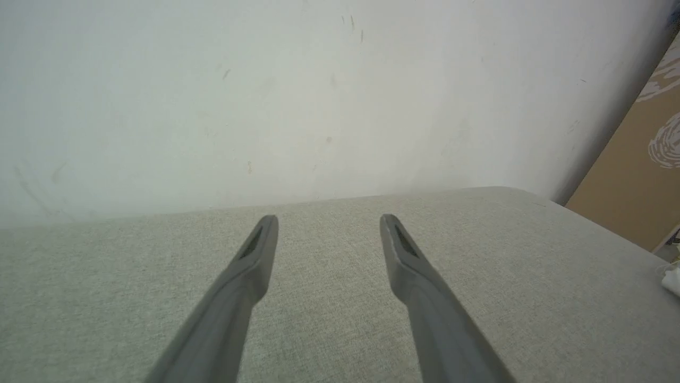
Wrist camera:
What depth does the camera see pixel (x=442, y=41) at (cm)? Just the number.
44.2
Going by depth from the camera, is pixel (x=470, y=88) the nearer one relative to pixel (x=533, y=266)? (Y/N)
N
Estimate the camera's range to pixel (x=476, y=240). Give it in cm. Just the number.
28.7
